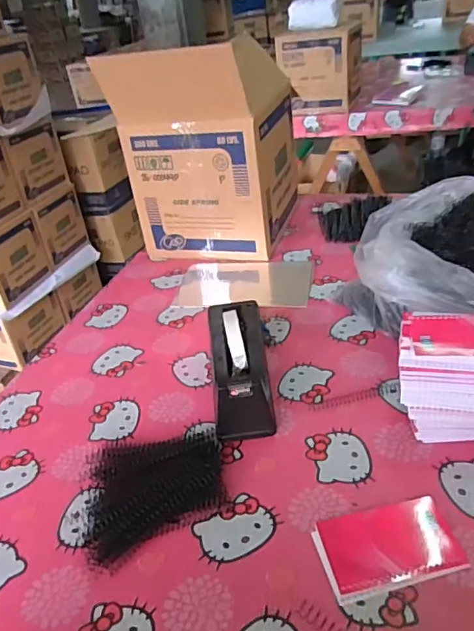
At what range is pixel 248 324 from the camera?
738mm

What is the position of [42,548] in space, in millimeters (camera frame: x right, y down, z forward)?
(-217, 261, 580)

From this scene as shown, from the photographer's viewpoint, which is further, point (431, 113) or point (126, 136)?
point (431, 113)

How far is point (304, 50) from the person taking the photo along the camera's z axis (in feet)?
6.96

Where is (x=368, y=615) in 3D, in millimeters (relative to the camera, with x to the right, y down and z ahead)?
(121, 277, 478)

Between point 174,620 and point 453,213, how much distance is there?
0.67 metres

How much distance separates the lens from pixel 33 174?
2.22 m

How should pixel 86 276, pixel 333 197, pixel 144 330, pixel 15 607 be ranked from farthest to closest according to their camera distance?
pixel 86 276 > pixel 333 197 > pixel 144 330 > pixel 15 607

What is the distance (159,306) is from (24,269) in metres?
1.38

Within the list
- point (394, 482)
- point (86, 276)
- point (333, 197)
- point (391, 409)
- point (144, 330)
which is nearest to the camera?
point (394, 482)

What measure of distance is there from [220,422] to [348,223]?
0.65 metres

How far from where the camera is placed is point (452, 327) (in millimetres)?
611

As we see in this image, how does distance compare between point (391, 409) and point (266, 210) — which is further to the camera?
point (266, 210)

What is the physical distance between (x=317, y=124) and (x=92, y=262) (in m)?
1.27

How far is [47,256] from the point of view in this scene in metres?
2.31

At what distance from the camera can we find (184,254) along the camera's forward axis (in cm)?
116.4

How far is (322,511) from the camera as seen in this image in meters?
0.57

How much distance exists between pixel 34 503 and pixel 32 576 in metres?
0.10

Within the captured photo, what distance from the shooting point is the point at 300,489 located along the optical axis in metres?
0.60

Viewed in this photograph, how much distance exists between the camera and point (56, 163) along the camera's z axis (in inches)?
92.64

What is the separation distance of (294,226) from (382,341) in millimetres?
506

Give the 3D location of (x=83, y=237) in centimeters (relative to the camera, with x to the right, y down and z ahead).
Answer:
(-75.5, -38.2, 254.1)
